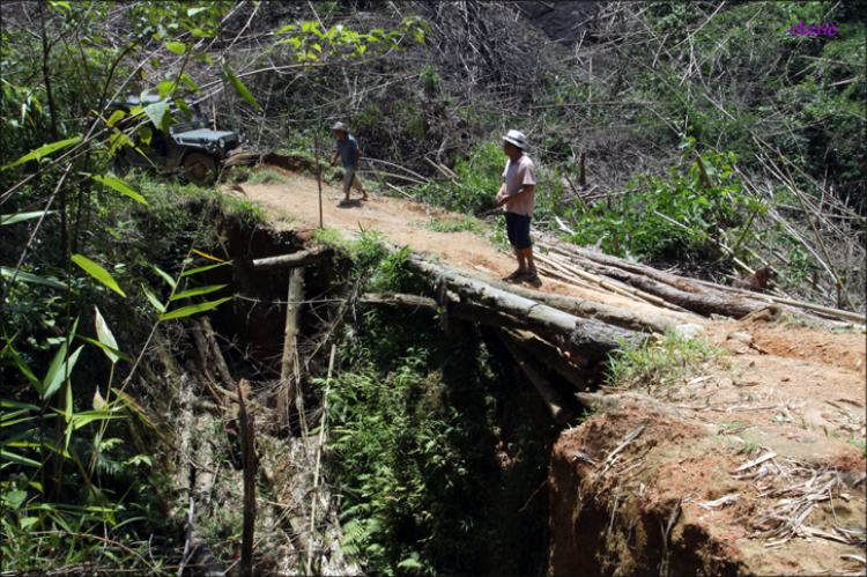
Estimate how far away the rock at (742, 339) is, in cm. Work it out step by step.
Edge pixels: (729, 333), (753, 343)
Actual size ≈ 18.6 cm
Size in pixels = √((753 - 729)² + (343 - 333)²) = 26 px
Focal length ≈ 580 px
Distance = focal length · actual size / size in pixels = 580 · 18.6 / 26 = 414.9 cm
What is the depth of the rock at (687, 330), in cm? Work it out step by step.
Edge pixels: (674, 328), (702, 333)
Actual size ≈ 21.7 cm
Size in pixels = √((702 - 674)² + (333 - 328)²) = 28 px
Distance = focal length · actual size / size in pixels = 580 · 21.7 / 28 = 449.5 cm
